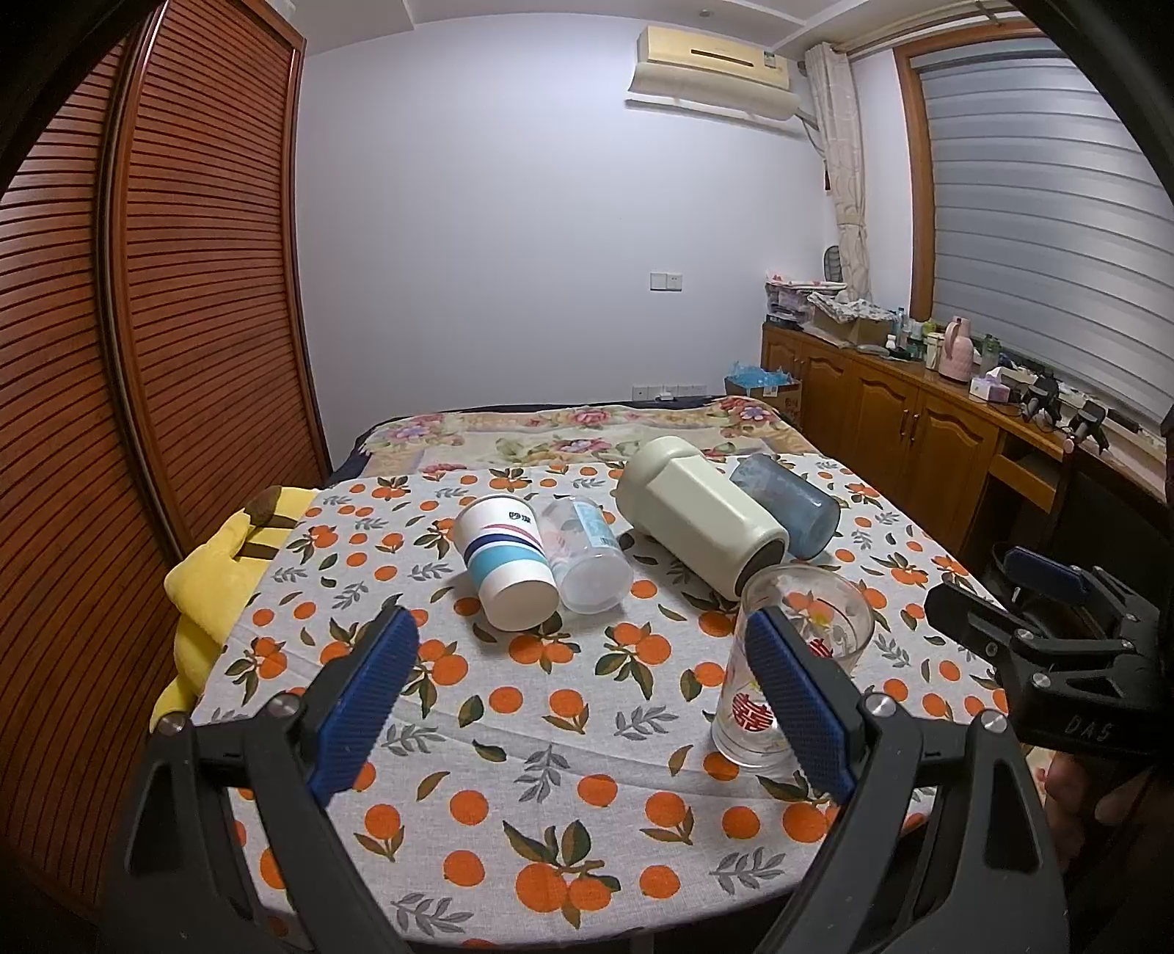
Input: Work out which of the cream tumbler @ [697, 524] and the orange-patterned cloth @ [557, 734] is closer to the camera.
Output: orange-patterned cloth
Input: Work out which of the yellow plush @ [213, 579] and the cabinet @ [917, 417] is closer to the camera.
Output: yellow plush
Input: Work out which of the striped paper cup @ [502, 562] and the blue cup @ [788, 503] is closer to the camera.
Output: striped paper cup
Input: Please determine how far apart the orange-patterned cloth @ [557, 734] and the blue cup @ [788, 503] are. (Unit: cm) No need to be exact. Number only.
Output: 27
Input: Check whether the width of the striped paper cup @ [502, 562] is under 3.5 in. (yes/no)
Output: Yes.
